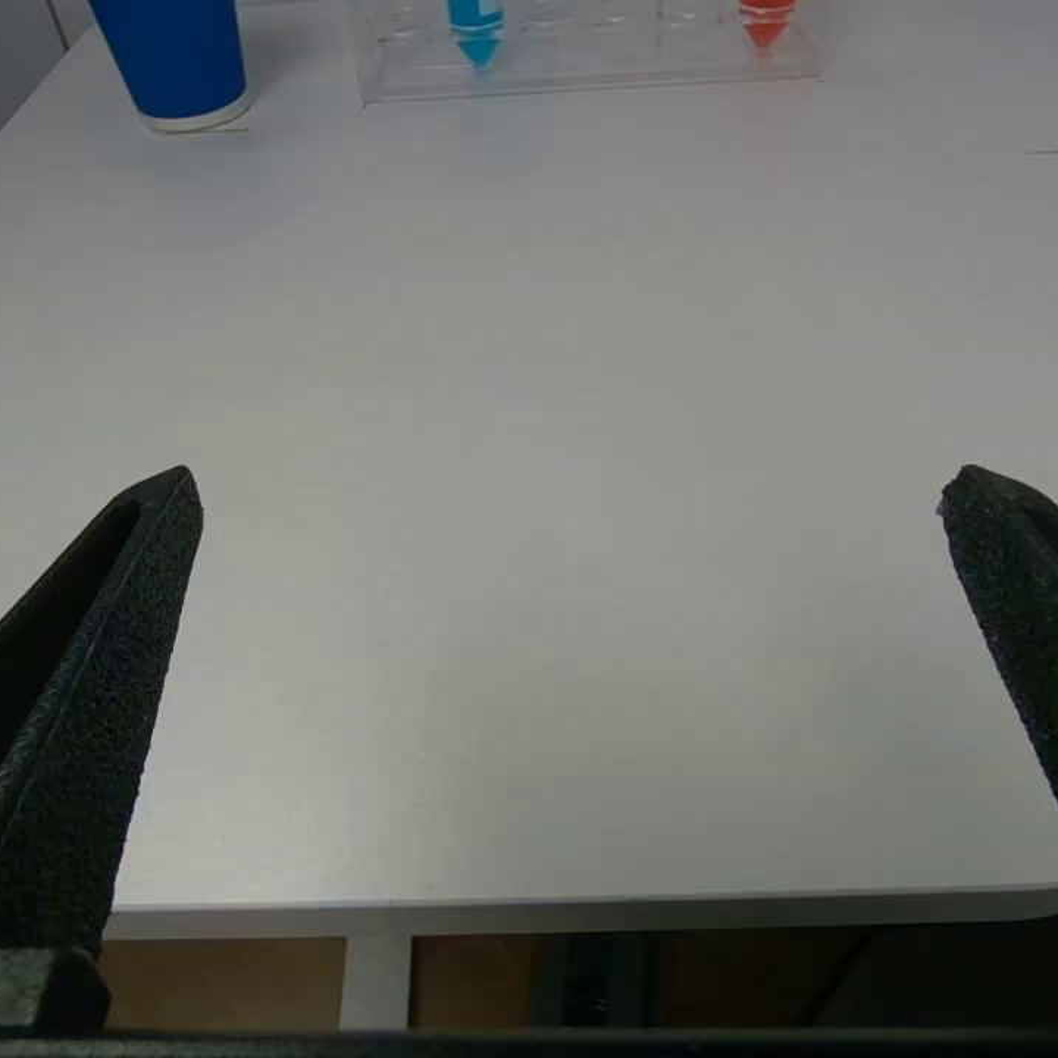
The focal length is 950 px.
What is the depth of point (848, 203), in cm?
39.8
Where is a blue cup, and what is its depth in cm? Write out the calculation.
Location: (177, 49)
Opposite edges: (118, 69), (241, 52)
Apparent size = sqrt((241 - 118)^2 + (69 - 52)^2) = 124 px
Real size ≈ 6.2 cm
Depth = focal length * real size / apparent size = 950 * 6.2 / 124 = 47.5 cm
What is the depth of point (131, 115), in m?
0.52
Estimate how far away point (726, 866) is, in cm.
20.6
